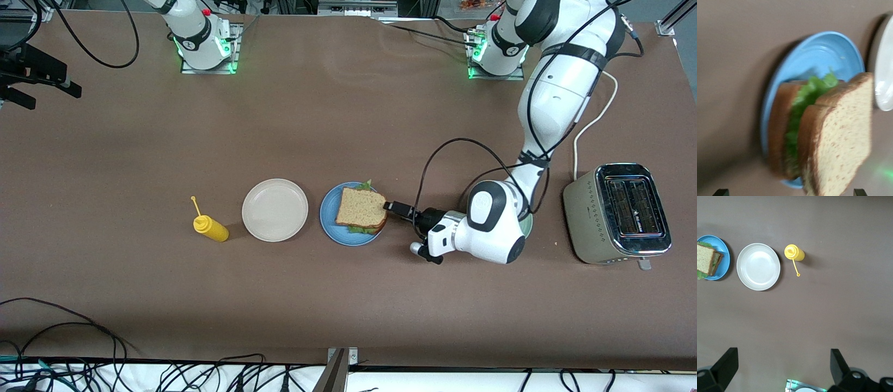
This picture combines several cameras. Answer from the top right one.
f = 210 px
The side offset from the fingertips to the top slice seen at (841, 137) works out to 1.8 in to the right.
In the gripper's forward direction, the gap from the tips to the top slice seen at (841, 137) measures 1.9 in.
